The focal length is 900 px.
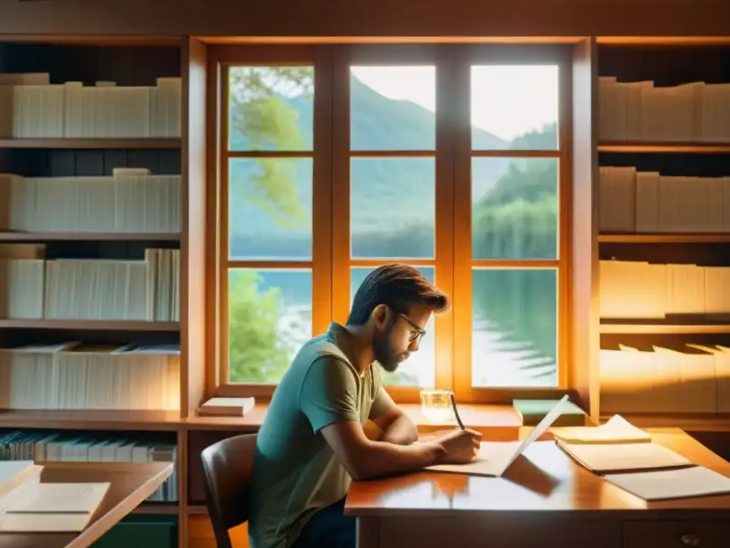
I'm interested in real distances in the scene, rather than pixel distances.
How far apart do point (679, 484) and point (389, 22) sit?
6.92 ft

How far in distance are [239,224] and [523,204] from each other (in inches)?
49.7

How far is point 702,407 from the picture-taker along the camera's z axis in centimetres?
374

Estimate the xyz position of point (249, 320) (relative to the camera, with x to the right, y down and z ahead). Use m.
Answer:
(-0.52, 0.21, 4.04)

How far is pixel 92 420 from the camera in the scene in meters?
3.64

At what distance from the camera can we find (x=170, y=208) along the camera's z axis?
12.3 feet

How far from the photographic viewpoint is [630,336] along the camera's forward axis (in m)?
3.99

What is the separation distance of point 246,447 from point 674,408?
1.82 m

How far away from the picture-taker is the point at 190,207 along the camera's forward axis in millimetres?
3698

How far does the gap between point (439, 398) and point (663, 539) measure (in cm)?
118

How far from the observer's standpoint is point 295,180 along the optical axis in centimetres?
400

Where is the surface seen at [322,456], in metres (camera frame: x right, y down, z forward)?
(-0.13, 0.57, 2.86)

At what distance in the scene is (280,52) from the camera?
3952mm

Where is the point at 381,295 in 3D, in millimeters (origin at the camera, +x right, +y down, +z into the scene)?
(54, 68, 2920)

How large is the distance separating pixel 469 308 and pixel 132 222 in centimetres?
149

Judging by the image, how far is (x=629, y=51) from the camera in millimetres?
3992

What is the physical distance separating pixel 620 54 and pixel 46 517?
10.1ft

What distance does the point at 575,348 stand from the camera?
3907mm
